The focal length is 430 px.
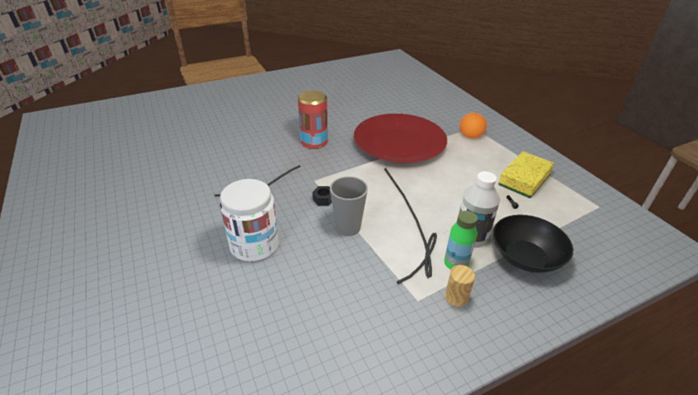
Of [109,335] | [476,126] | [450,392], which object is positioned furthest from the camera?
[476,126]

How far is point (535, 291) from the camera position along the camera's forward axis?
69.5 cm

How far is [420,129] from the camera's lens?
1.071m

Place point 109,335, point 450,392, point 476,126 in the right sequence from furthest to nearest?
point 476,126 → point 109,335 → point 450,392

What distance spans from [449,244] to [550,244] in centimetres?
19.7

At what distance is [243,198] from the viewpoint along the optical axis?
68.2 centimetres

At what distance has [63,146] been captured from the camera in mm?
1013

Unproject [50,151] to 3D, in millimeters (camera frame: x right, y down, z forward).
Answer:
(-691, -106, 993)

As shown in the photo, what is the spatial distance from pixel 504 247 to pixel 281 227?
409 millimetres

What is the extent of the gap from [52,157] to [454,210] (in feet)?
2.956

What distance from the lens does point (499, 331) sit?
638 mm

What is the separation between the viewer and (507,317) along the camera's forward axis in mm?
657

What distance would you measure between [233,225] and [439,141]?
0.550m

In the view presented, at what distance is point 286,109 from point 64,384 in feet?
2.614

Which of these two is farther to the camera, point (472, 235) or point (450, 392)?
point (472, 235)

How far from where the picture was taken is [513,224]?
78.1 centimetres

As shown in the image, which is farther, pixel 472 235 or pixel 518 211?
pixel 518 211

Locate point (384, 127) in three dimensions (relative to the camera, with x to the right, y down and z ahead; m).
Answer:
(0.090, -0.175, 1.080)

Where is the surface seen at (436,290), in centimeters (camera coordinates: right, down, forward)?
(14.2, 15.1, 69.3)

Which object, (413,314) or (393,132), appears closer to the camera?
(413,314)

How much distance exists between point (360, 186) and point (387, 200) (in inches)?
4.64

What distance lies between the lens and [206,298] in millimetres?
678

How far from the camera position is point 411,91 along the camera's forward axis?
125.9 cm
